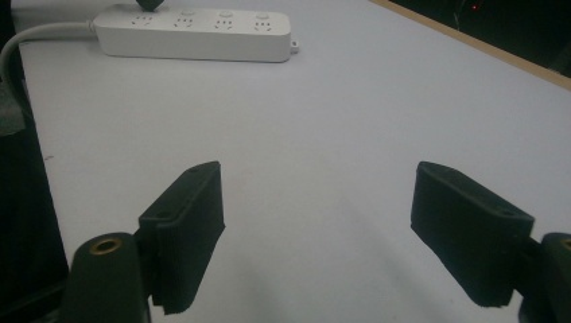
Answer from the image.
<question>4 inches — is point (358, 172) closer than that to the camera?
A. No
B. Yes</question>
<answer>A.</answer>
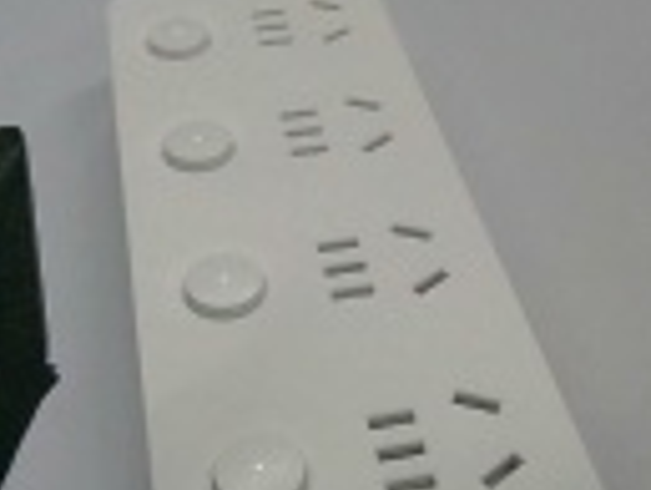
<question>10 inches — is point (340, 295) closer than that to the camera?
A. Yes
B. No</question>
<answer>A.</answer>
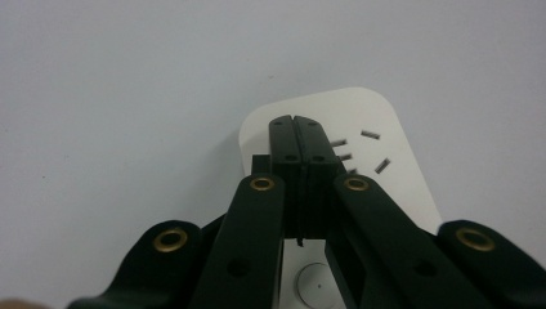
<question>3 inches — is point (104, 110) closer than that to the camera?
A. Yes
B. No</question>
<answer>B.</answer>
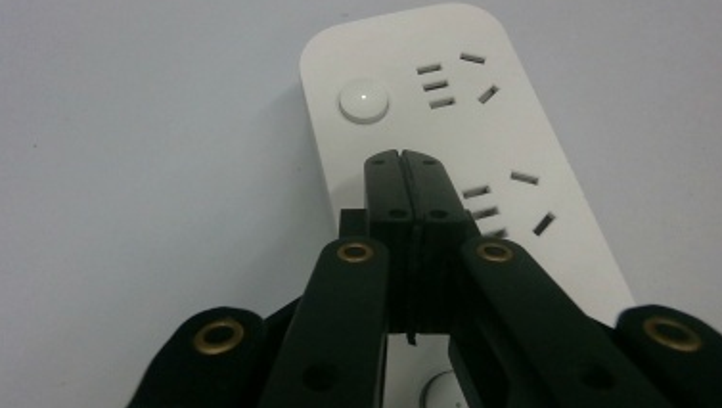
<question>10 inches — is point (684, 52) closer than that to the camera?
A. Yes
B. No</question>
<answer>A.</answer>
